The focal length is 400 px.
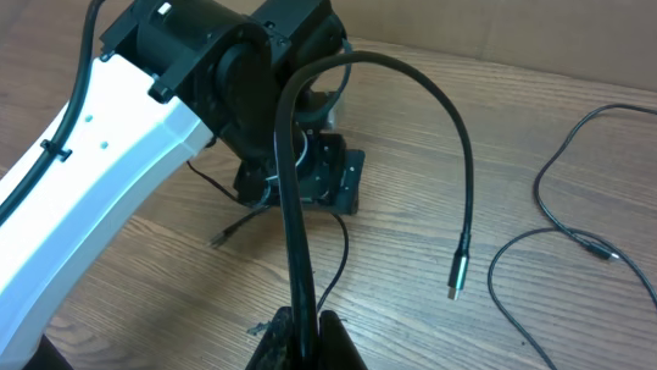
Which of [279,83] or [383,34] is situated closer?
[279,83]

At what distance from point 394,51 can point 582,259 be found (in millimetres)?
377

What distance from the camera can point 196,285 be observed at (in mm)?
513

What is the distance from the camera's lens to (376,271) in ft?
1.600

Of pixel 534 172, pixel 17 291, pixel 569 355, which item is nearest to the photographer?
pixel 17 291

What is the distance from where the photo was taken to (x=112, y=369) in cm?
48.7

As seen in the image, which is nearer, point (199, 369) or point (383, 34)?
point (199, 369)

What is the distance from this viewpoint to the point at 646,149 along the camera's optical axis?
0.497 meters

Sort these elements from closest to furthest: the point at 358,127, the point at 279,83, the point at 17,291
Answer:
1. the point at 17,291
2. the point at 279,83
3. the point at 358,127

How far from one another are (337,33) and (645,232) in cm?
42.7

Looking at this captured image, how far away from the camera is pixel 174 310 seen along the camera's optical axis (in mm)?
504

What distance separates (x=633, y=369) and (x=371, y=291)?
27.8cm

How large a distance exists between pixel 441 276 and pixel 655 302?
222 millimetres

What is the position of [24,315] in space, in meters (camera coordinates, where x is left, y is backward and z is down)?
(0.164, -0.206, 0.070)

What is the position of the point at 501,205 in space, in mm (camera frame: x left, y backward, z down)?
(-215, -497, 26)

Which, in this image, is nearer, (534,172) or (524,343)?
(524,343)

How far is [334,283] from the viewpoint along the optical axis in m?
0.489

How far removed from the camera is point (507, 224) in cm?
48.7

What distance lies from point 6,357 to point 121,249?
0.358m

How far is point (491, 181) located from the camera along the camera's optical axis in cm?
51.0

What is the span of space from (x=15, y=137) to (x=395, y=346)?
69.8 centimetres

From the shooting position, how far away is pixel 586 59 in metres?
0.518

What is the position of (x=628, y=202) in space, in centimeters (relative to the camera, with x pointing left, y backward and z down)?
(-35.6, -47.7, 2.0)
